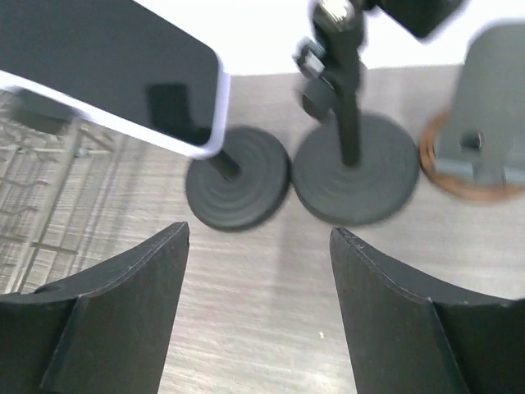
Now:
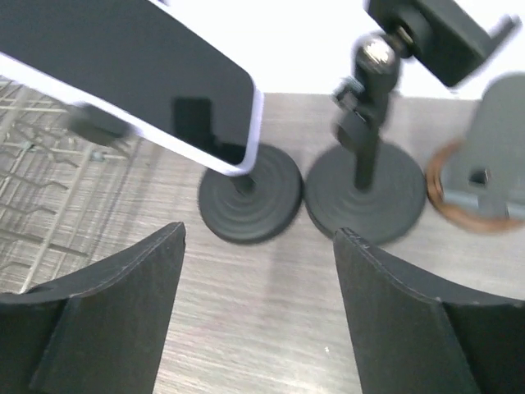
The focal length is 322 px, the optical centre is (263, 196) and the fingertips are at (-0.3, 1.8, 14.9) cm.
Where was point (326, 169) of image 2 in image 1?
[313, 148]
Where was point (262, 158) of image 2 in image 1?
[247, 142]
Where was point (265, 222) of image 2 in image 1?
[252, 207]
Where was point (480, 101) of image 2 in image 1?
[464, 63]
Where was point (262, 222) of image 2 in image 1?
[249, 208]
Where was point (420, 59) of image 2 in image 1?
[384, 8]
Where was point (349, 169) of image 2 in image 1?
[335, 146]
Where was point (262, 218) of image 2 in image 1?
[249, 204]
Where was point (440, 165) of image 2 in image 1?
[433, 134]
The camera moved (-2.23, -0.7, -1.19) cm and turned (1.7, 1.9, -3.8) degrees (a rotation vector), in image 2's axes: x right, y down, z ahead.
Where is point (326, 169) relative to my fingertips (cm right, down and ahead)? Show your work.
In image 1: (313, 148)
Lens distortion: small
With the camera's turn undone = (313, 148) rotated by (-1.7, -1.9, 3.8) degrees = (305, 161)
Shift in x = 305 - 326 = -21 px
Pixels from centre = 305 - 263 = 42 px
Depth = (focal length · move right - pixels from centre · move ahead) / shift = (322 · (-2.23) - 42 · (-1.19)) / (-21) = (-718.06 - (-49.98)) / (-21) = -668.08 / (-21) = 31.8 cm
Right of the camera = (x - centre x) · depth / focal length = (326 - 263) · 31.8 / 322 = 6.2 cm
Down from the camera = (y - centre y) · depth / focal length = (169 - 196) · 31.8 / 322 = -2.7 cm
From the fingertips = (right, down, depth) - fingertips = (6.2, -2.7, 31.8) - (-0.3, 1.8, 14.9) = (6.5, -4.5, 16.9) cm
Is that point where the fingertips would close? no
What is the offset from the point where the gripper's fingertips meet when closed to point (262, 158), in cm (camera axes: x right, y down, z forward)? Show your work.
In image 1: (247, 142)
Lens distortion: small
With the camera's turn undone = (247, 142) rotated by (-1.7, -1.9, 3.8) degrees = (240, 150)
Shift in x = 240 - 262 = -22 px
Pixels from centre = 240 - 263 = -23 px
Depth = (focal length · move right - pixels from centre · move ahead) / shift = (322 · (-2.23) - (-23) · (-1.19)) / (-22) = (-718.06 - 27.37) / (-22) = -745.43 / (-22) = 33.9 cm
Right of the camera = (x - centre x) · depth / focal length = (262 - 263) · 33.9 / 322 = -0.1 cm
Down from the camera = (y - centre y) · depth / focal length = (158 - 196) · 33.9 / 322 = -4.0 cm
From the fingertips = (right, down, depth) - fingertips = (-0.1, -4.0, 33.9) - (-0.3, 1.8, 14.9) = (0.2, -5.8, 19.0) cm
Is that point where the fingertips would close? no
